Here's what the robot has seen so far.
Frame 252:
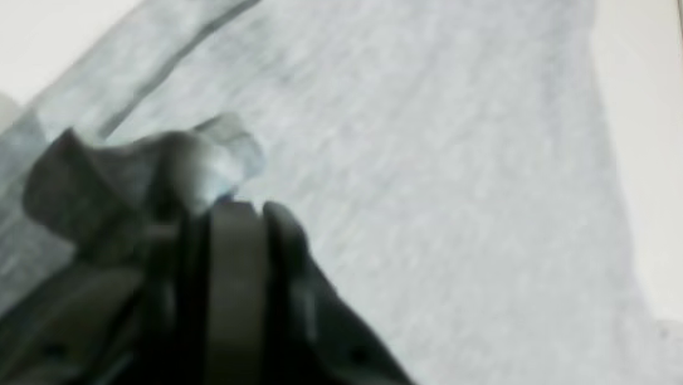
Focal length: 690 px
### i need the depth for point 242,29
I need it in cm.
20.5 cm

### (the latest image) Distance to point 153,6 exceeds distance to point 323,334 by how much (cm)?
9.4 cm

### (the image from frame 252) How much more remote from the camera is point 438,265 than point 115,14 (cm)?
10.6 cm

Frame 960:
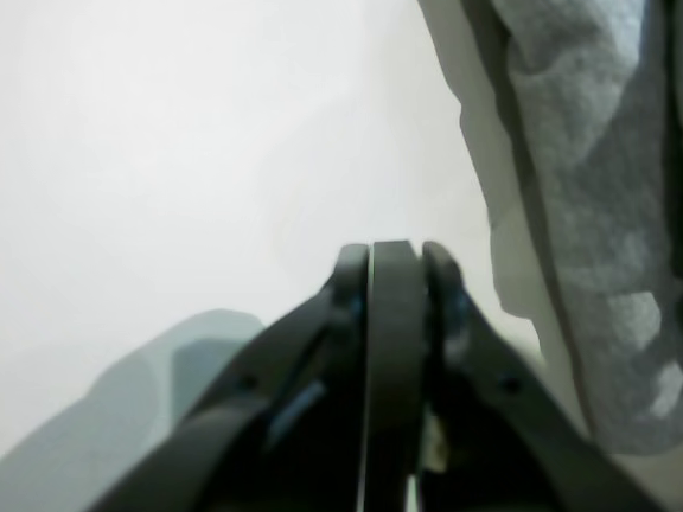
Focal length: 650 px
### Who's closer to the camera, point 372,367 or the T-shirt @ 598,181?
Point 372,367

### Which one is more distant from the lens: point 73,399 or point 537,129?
Point 537,129

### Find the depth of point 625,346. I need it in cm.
18.8 cm

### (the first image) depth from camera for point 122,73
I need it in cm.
17.5 cm

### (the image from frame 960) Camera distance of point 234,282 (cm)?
16.9 cm

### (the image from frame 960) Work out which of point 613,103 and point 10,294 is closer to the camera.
Point 10,294

